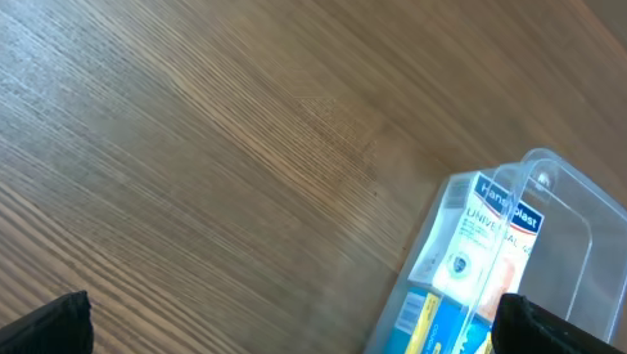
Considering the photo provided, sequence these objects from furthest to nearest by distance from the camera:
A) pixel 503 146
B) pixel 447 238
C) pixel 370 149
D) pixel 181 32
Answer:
1. pixel 503 146
2. pixel 370 149
3. pixel 447 238
4. pixel 181 32

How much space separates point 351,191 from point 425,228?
79 mm

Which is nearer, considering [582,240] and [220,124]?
[220,124]

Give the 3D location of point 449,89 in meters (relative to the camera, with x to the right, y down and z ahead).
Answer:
(0.130, -0.085, 0.406)

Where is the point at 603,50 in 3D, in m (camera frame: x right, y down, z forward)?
(0.340, -0.148, 0.497)

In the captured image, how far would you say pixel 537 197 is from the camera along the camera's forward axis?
1.195 feet

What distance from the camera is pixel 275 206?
0.331 metres

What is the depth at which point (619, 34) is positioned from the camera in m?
0.511

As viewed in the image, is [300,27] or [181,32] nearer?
[181,32]

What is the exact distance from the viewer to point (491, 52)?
0.430 meters

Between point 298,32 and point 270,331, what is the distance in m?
0.242

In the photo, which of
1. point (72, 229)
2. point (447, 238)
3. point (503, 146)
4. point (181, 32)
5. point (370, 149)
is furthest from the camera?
point (503, 146)

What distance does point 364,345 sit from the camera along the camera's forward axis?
1.161ft

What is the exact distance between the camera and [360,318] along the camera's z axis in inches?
13.92

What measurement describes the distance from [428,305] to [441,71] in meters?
0.216

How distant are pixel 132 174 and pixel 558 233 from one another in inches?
16.18

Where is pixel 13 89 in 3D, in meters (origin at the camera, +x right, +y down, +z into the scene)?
(-0.200, -0.058, 0.265)

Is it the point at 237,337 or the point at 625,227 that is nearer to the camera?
the point at 237,337

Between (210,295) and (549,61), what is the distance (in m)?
0.426

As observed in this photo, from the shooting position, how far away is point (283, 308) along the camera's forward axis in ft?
1.077

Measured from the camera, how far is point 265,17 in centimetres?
33.7

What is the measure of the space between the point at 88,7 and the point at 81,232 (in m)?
0.159

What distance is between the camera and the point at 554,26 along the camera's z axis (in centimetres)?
46.9
